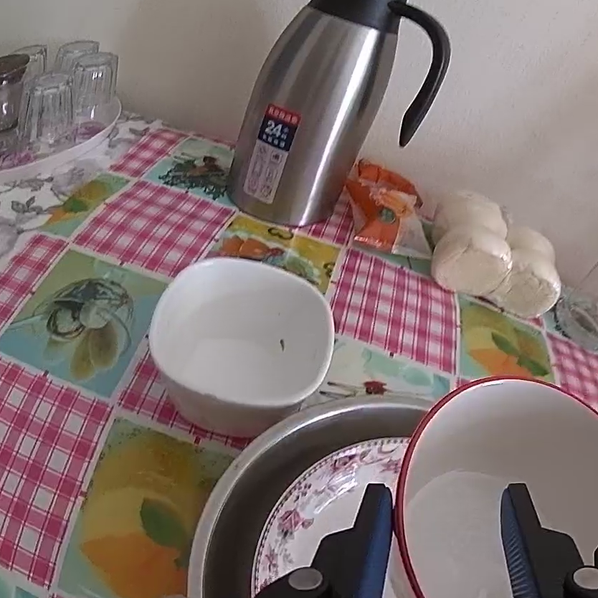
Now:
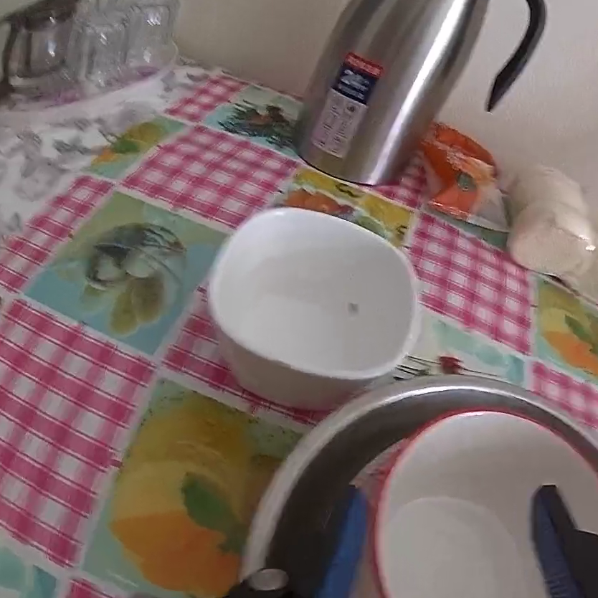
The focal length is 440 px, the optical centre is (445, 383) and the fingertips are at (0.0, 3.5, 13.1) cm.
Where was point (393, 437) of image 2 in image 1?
[315, 455]
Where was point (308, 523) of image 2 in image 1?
[240, 531]
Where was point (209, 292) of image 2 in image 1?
[152, 339]
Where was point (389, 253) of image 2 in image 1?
[309, 292]
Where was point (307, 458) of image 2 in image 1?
[236, 479]
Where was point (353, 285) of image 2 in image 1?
[278, 323]
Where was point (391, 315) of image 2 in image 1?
[311, 347]
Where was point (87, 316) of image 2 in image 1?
[51, 365]
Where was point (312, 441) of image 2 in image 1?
[242, 463]
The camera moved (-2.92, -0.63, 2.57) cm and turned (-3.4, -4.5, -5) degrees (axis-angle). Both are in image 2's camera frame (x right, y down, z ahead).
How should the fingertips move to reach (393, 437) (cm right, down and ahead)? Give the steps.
Same point in image 1: (315, 455)
Lens distortion: too large to triangulate
Depth by eye ~ 20.0 cm
Right of the camera = (x - centre x) * depth / focal length = (393 - 445) * 20.0 / 440 = -2.4 cm
Down from the camera = (y - centre y) * depth / focal length = (437 - 383) * 20.0 / 440 = 2.5 cm
Offset = (right, down, depth) - fingertips = (-2.4, 2.5, 20.0) - (0.0, 3.5, 13.1) = (-2.4, -1.0, 6.9) cm
If I closed now, would that point be between the fingertips? no
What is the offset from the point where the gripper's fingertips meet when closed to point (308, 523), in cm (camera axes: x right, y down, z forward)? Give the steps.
Same point in image 1: (240, 531)
Lens distortion: too large to triangulate
Depth by eye ~ 16.1 cm
Right of the camera ~ -5.4 cm
Down from the camera ~ 5.5 cm
Offset = (right, down, depth) - fingertips = (-5.4, 5.5, 16.1) - (0.0, 3.5, 13.1) = (-5.4, 2.0, 3.0) cm
If I closed now, would that point be between the fingertips? no
